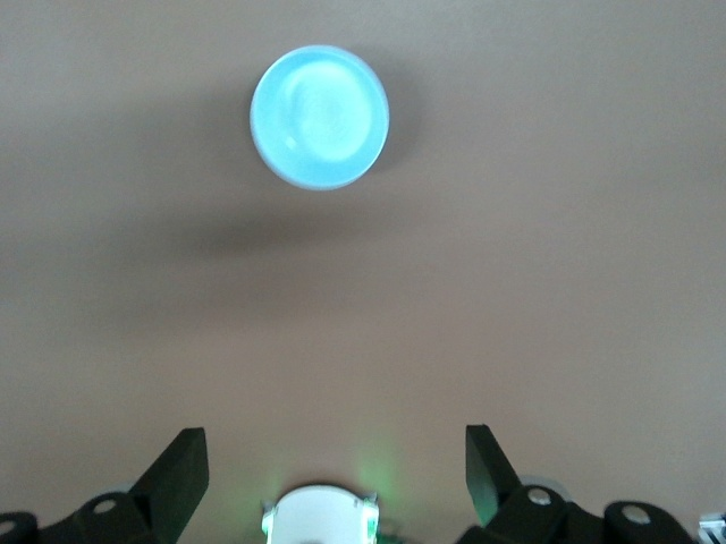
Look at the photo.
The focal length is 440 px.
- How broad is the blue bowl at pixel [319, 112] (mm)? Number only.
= 124
